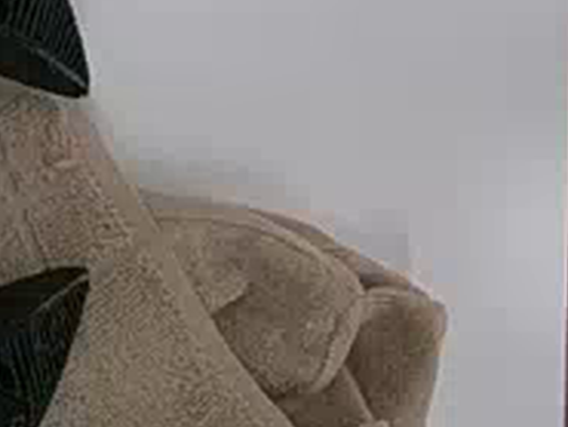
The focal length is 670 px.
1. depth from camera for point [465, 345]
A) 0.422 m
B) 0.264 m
A
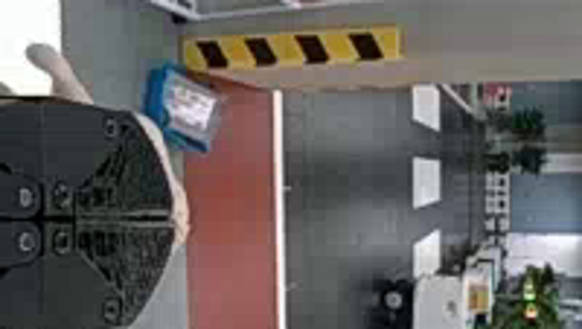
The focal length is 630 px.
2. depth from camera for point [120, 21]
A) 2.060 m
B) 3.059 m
A
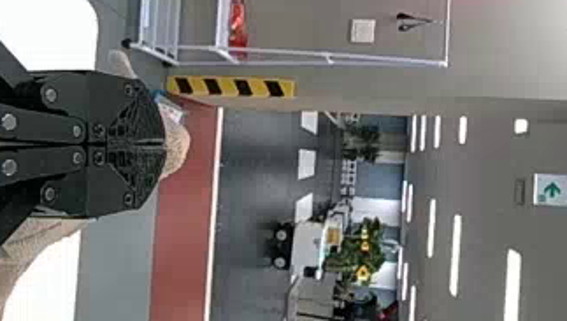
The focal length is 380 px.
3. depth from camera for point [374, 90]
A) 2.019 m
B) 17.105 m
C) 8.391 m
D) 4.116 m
A
